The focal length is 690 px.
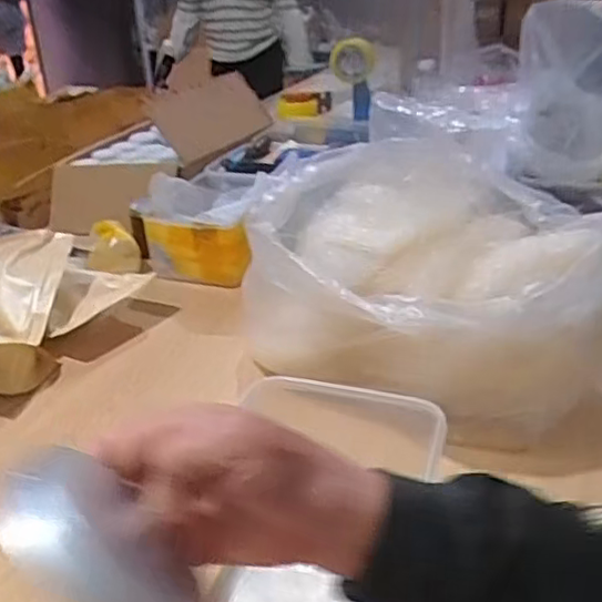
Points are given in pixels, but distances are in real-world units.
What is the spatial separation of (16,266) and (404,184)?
0.59m

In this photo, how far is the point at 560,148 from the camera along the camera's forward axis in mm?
1357

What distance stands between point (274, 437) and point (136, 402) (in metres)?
0.67

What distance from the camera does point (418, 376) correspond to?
835mm

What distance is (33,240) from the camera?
3.562ft

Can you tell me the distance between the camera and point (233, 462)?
0.28m

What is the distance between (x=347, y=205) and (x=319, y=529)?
0.65 metres

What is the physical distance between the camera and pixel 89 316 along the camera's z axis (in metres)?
1.08

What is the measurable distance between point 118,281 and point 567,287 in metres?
0.74

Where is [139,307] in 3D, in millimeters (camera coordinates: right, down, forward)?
(-277, 12, 1183)

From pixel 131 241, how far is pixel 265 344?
0.53 metres

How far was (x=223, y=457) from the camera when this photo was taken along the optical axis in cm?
27.7

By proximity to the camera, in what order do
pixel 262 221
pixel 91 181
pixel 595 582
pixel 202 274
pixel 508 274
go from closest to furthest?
pixel 595 582 < pixel 508 274 < pixel 262 221 < pixel 202 274 < pixel 91 181

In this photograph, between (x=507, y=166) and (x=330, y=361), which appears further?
(x=507, y=166)

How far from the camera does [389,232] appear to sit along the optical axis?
856mm

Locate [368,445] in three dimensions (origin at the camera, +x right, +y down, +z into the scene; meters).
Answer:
(0.088, 0.188, 0.895)

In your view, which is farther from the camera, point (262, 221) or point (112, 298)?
point (112, 298)

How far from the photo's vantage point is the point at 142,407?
91.5 cm

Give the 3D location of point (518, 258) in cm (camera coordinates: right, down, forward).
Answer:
(23.4, -4.5, 75.4)

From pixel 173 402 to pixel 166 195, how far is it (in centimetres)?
48.7

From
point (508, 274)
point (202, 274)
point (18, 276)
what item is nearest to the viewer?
point (508, 274)

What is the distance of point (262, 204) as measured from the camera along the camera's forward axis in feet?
2.76

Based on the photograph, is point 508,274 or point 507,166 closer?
point 508,274
